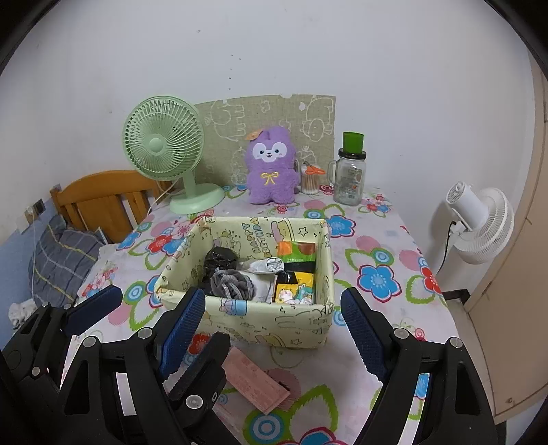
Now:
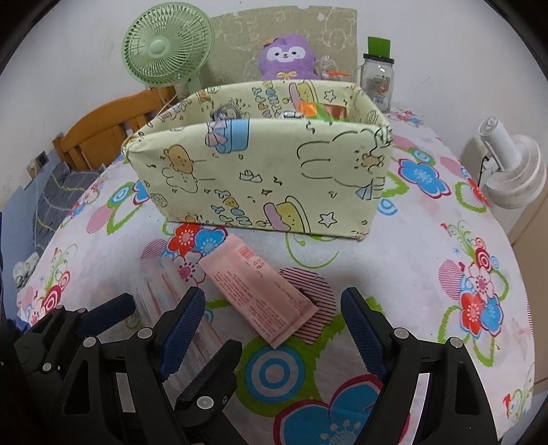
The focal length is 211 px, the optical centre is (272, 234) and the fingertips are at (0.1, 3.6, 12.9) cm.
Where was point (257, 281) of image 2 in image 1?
[253, 378]
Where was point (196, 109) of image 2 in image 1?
[198, 240]
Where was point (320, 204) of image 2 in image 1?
[290, 336]
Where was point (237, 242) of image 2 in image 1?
[239, 354]
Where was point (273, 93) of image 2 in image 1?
[258, 228]
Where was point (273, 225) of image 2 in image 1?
[261, 343]
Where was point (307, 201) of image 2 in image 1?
[282, 335]
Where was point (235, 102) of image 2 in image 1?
[229, 233]
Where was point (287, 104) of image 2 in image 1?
[270, 237]
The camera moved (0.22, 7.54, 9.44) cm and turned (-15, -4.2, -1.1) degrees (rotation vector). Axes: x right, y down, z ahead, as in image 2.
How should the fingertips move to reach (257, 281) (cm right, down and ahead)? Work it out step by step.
Match in image 1: (253, 378)
Lens distortion: too large to triangulate
Depth: about 14.1 cm
Right of the camera = (x - centre x) * depth / focal length = (257 - 272) * 14.1 / 211 = -1.0 cm
Down from the camera = (y - centre y) * depth / focal length = (281 - 234) * 14.1 / 211 = 3.1 cm
Offset = (right, down, depth) - fingertips = (-1.0, 3.1, 14.1) - (0.1, 3.6, 12.9) = (-1.1, -0.5, 1.2) cm
Would the fingertips close on that exact spot? maybe
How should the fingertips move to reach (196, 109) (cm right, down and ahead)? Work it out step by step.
Match in image 1: (198, 240)
Lens distortion: too large to triangulate
Depth: about 20.7 cm
Right of the camera: about -9.0 cm
Down from the camera: about -14.8 cm
Offset = (right, down, depth) - fingertips = (-9.0, -14.8, 20.7) - (0.1, 3.6, 12.9) = (-9.1, -18.4, 7.8) cm
Would the fingertips close on that exact spot? no
